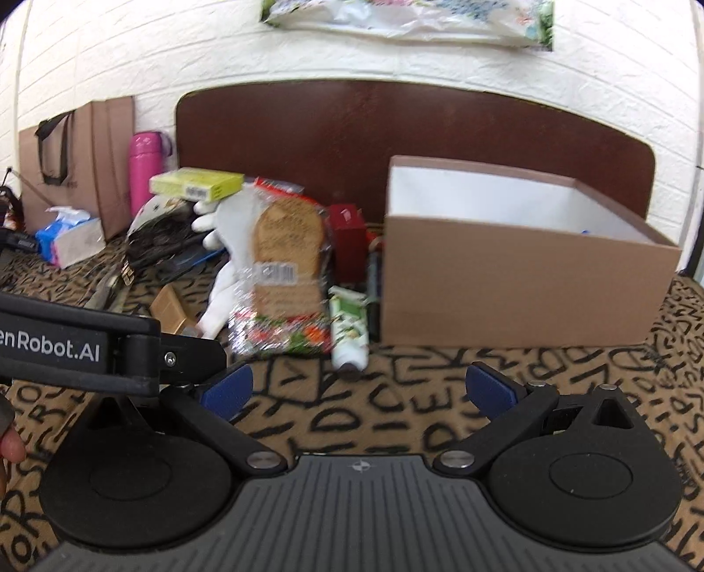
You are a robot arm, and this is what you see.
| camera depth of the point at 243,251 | 32.7 centimeters |
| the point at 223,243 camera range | 36.7 centimeters |
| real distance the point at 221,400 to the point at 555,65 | 62.5 centimeters |
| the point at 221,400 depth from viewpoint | 10.1 centimeters |
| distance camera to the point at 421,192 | 47.0 centimeters |
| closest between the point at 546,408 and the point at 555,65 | the point at 546,408 |
